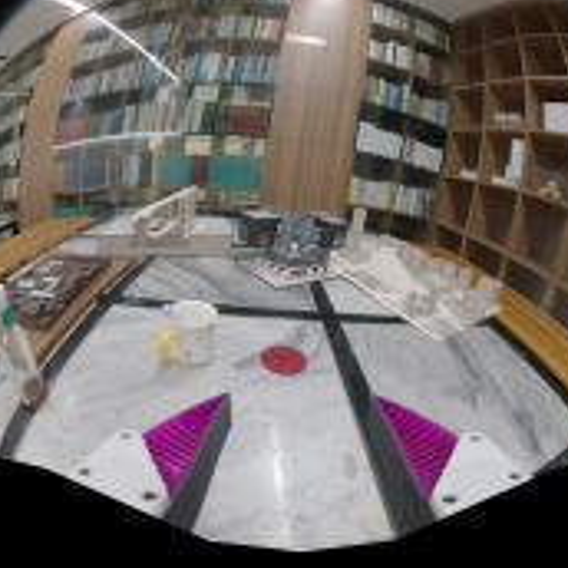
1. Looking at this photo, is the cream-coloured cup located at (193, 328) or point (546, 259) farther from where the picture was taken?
point (546, 259)
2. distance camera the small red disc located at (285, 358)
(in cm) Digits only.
55.6
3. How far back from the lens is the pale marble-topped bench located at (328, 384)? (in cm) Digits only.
49.5
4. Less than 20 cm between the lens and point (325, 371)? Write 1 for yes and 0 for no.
0
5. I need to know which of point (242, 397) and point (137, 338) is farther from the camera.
point (137, 338)
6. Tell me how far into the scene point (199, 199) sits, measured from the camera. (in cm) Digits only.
238.4
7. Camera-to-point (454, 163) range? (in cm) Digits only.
227.9
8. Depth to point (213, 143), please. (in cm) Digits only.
220.5
